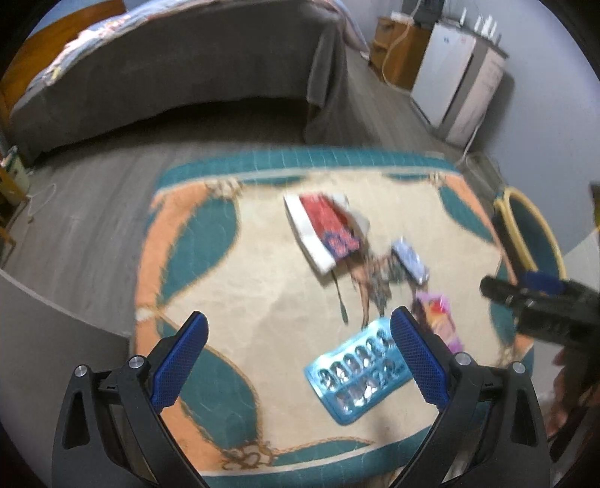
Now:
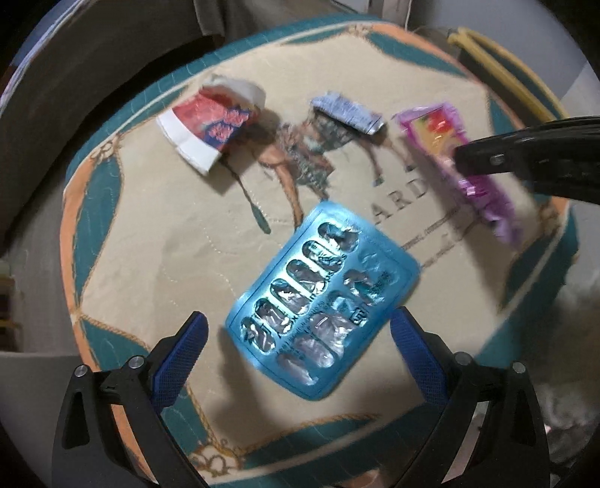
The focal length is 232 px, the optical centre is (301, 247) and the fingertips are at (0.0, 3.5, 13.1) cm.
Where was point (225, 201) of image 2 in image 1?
[324, 292]
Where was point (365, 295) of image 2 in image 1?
[390, 373]
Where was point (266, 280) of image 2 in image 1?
[342, 351]
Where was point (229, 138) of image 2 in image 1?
[343, 255]
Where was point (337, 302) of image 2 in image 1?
[374, 373]
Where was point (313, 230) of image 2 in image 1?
[374, 332]
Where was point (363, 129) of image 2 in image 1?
[416, 278]
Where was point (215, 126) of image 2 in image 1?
[333, 237]
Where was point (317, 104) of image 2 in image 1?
[395, 248]
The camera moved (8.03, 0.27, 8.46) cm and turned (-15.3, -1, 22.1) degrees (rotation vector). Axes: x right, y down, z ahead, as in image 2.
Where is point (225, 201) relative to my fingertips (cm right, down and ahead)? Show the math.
Same point in image 1: (324, 292)
Lens distortion: small
Corrected for the turn = (324, 292) rotated by (15.3, 1, -22.1) degrees = (331, 218)
Parallax in x = 331 - 225 = 106 px
Pixels from centre = 331 - 301 = 30 px
Depth = (focal length * move right - pixels from centre * move ahead) / parallax = (232 * 8.03 - 30 * 8.46) / 106 = (1862.96 - 253.8) / 106 = 1609.16 / 106 = 15.2 cm
Right of the camera ~ -5.2 cm
Down from the camera ~ -3.2 cm
From the fingertips = (right, down, depth) - fingertips = (-5.2, -3.2, 15.2) - (0.0, 3.5, 13.1) = (-5.2, -6.7, 2.1) cm
Would the fingertips close on that exact spot? no
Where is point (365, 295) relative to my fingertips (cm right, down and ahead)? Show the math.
Same point in image 1: (390, 373)
Lens distortion: too large to triangulate
Depth by eye ~ 11.1 cm
Right of the camera ~ 3.2 cm
Down from the camera ~ 2.4 cm
From the fingertips = (right, down, depth) - fingertips = (3.2, 2.4, 11.1) - (0.0, 3.5, 13.1) = (3.2, -1.1, -2.0) cm
Would the fingertips close on that exact spot? maybe
